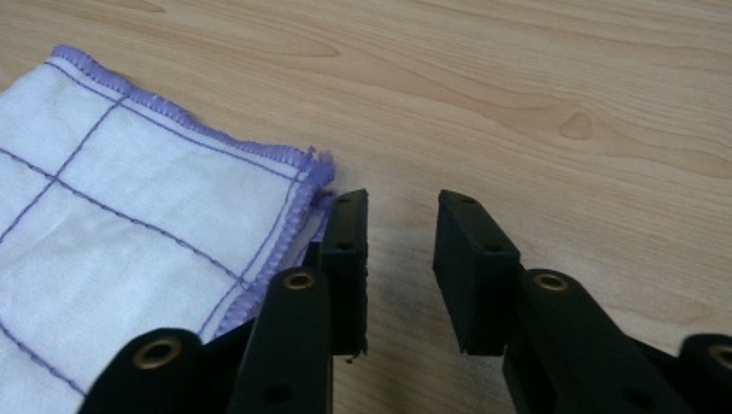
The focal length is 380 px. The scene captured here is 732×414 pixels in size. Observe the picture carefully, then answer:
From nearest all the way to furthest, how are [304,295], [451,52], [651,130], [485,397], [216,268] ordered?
1. [304,295]
2. [485,397]
3. [216,268]
4. [651,130]
5. [451,52]

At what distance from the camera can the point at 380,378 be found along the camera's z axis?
10.6 cm

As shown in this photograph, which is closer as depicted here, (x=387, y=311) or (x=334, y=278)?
(x=334, y=278)

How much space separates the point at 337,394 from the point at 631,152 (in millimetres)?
134

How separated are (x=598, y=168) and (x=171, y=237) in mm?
154

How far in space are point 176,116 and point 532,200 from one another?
138 mm

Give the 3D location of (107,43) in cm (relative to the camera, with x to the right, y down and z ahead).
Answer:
(-12.5, -7.9, 18.1)

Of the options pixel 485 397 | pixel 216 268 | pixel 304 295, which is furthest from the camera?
pixel 216 268

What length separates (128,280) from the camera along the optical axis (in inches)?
4.83

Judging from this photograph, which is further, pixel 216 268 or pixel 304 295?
pixel 216 268

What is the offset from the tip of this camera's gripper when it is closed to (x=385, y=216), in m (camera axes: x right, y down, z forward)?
(-0.002, -0.003, 0.018)

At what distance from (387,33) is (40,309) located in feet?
0.562

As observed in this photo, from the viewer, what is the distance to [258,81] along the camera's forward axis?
164 millimetres

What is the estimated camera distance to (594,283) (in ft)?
0.382

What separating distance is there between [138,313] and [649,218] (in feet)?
0.559

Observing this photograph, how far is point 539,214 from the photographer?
0.128m

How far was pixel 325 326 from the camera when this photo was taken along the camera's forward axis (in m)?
0.060

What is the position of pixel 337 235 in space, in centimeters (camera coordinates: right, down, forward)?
(-0.6, 0.6, 8.0)

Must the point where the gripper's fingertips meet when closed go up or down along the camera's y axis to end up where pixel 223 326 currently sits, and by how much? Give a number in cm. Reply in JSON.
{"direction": "down", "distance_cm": 2.7}

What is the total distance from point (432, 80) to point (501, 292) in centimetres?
11.2

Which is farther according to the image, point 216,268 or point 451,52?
point 451,52

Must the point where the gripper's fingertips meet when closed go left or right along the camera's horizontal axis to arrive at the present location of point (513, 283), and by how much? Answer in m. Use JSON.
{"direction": "right", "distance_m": 0.020}

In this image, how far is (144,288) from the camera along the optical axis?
0.121 m

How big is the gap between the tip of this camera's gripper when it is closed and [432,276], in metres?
0.021

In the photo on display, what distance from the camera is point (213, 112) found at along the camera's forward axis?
0.514 ft

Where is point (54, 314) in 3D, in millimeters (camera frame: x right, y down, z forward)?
(-98, 34, 118)

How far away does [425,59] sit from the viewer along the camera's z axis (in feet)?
0.546
